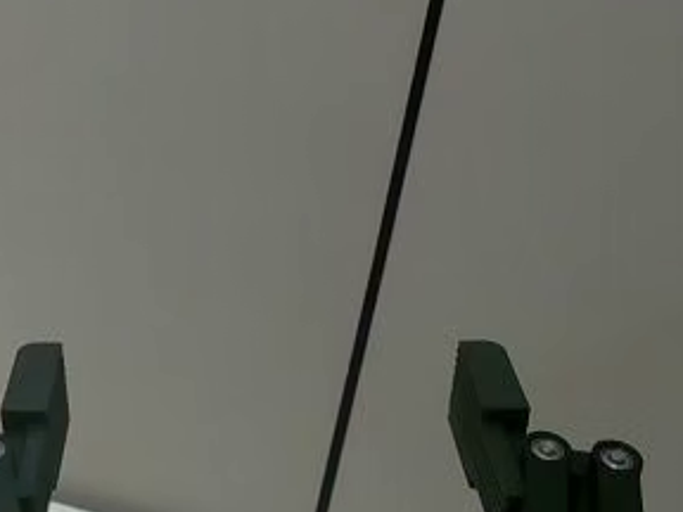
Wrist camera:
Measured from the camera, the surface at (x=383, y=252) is 0.312 m away.
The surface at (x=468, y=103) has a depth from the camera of 0.286 m.
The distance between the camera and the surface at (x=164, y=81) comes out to 0.293 m.
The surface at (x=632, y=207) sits 0.295 m from the camera.
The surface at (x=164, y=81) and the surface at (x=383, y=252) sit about 0.090 m from each other.
